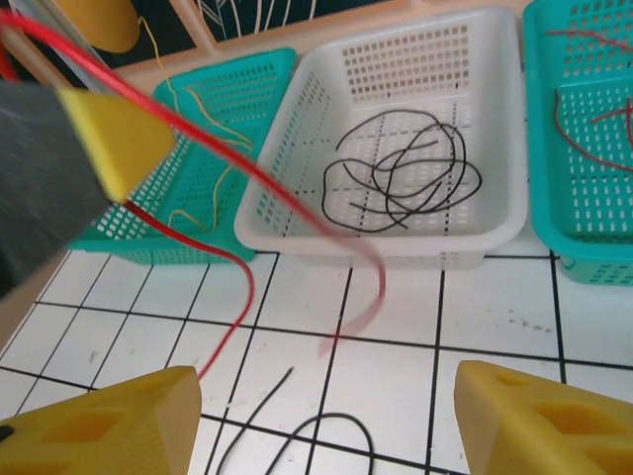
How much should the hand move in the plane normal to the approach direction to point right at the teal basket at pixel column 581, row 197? It's 27cm right and 6cm down.
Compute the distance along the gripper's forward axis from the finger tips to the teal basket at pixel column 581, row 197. Something like 30cm.
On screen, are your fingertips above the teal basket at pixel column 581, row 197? No.
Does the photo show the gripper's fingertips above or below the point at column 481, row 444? The gripper's fingertips appear above the point at column 481, row 444 in the photo.
